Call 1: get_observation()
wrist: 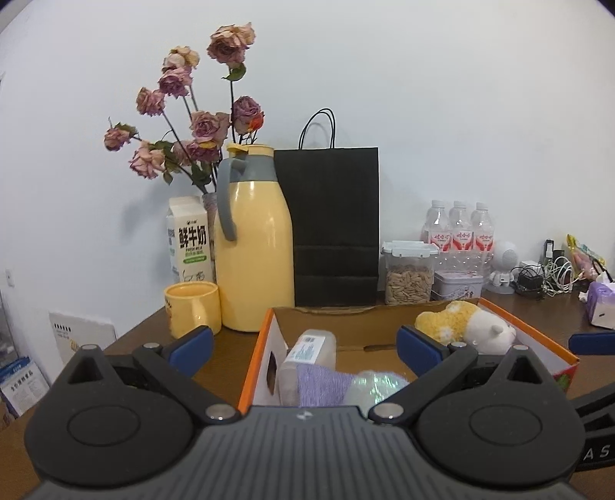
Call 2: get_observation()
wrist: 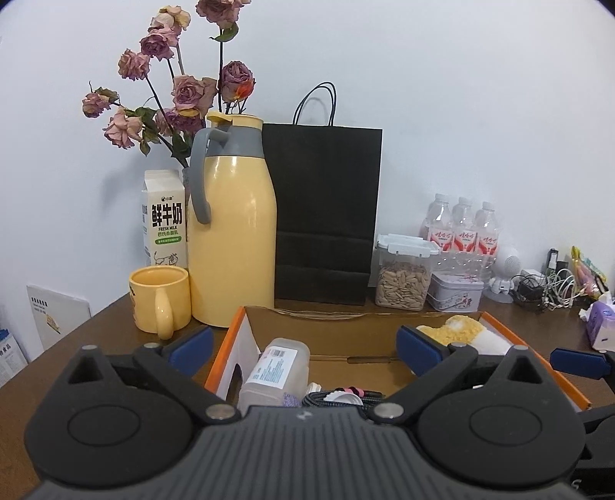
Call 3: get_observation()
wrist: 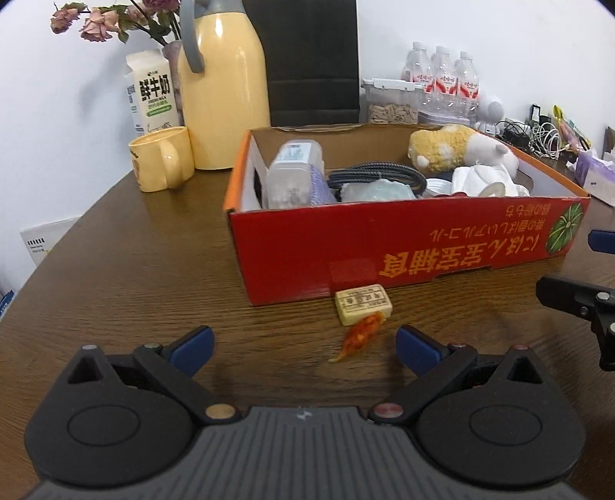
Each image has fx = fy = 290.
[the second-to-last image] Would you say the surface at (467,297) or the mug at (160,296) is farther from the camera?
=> the surface at (467,297)
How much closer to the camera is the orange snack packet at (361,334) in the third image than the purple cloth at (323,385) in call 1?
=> 9 centimeters
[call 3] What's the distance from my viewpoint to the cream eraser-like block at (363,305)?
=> 17 centimeters
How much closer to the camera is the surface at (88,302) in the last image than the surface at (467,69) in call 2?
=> 30 centimeters
